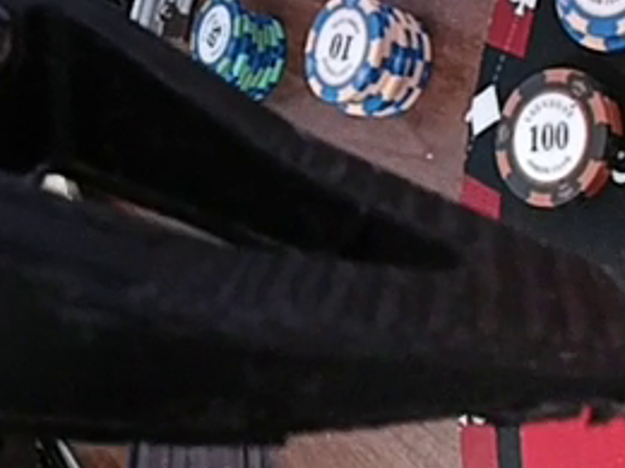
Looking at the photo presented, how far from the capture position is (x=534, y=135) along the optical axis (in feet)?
0.765

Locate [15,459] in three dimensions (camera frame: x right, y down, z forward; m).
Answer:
(-0.045, 0.036, 0.118)

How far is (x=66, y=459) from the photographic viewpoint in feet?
1.655

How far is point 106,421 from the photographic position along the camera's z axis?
0.162 ft

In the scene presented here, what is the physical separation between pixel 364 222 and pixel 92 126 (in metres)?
0.033

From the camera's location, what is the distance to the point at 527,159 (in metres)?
0.236

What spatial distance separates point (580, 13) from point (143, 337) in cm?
21.2

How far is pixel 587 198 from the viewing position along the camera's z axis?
0.229 m

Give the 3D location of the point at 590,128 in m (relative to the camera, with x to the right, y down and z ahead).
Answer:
(0.078, -0.028, 0.219)

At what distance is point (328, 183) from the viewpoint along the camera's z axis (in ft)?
0.239

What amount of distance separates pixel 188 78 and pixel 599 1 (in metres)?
0.177

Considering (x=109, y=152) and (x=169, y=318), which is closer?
(x=169, y=318)

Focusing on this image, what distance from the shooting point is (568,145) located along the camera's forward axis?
224 millimetres

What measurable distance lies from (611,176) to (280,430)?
194 millimetres

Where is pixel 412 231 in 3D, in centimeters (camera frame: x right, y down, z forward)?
(0.8, 0.0, 6.9)

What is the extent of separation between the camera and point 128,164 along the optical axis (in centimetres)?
8.3

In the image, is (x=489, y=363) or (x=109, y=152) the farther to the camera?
(x=109, y=152)

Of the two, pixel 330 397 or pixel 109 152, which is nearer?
pixel 330 397

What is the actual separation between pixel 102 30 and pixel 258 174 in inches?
0.93

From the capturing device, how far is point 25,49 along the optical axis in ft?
0.259
